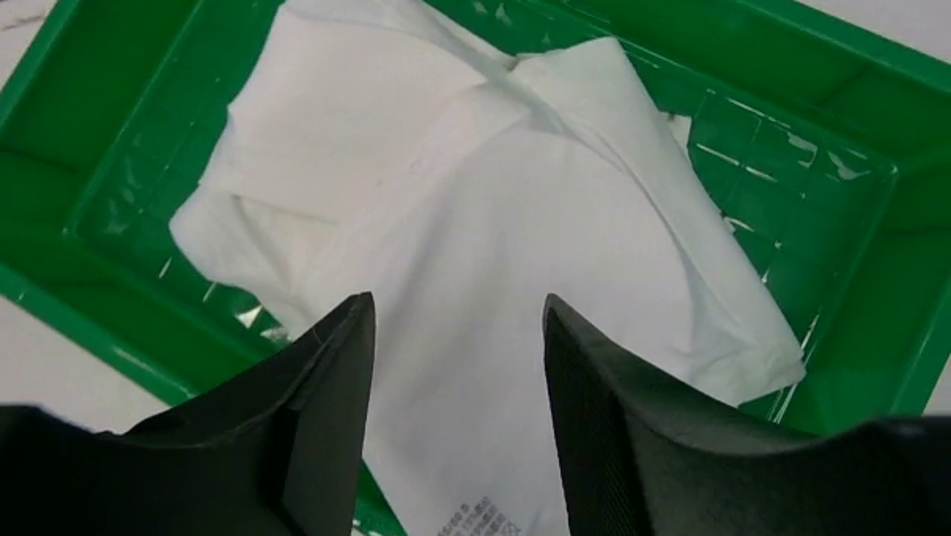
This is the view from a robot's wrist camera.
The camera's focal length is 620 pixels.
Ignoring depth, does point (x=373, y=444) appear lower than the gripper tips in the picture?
yes
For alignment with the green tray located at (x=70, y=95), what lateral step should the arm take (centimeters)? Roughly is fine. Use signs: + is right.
-18
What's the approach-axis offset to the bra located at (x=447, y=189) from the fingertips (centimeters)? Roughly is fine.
7
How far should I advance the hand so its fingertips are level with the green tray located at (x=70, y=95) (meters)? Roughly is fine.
0.14
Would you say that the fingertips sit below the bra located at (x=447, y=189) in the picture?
yes
